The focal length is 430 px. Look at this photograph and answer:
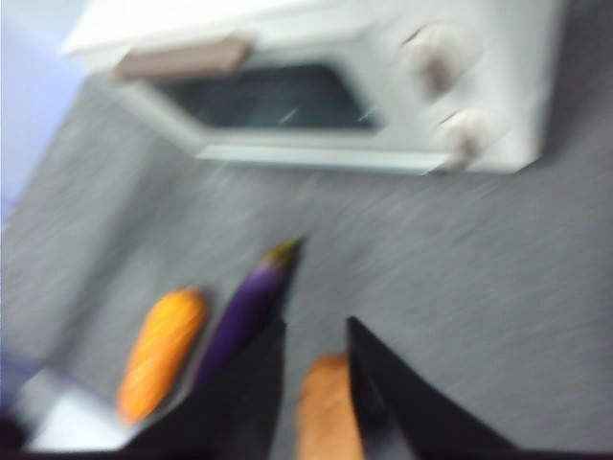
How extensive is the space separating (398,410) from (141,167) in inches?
24.27

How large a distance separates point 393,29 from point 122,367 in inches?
17.13

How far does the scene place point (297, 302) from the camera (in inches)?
15.65

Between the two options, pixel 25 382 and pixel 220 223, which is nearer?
pixel 220 223

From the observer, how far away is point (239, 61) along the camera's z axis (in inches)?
10.70

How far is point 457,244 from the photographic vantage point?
34.7 cm

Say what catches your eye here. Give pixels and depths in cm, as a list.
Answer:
- sweet potato (327, 418): 28.4 cm
- eggplant (244, 310): 37.8 cm

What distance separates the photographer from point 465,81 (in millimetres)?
252

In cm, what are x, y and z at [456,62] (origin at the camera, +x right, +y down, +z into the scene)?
(7.8, -9.2, 23.9)

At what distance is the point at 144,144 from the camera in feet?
2.106

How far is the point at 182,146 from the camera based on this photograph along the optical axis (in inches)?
23.31

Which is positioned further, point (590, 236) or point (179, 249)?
point (179, 249)

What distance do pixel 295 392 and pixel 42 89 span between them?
29.41 inches

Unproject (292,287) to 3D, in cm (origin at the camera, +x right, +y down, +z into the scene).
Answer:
(-2.0, 5.6, 40.7)

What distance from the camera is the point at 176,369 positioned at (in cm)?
42.5

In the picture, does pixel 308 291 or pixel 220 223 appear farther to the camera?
pixel 220 223

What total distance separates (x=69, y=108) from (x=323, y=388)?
2.568 ft

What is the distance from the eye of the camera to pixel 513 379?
0.289 metres
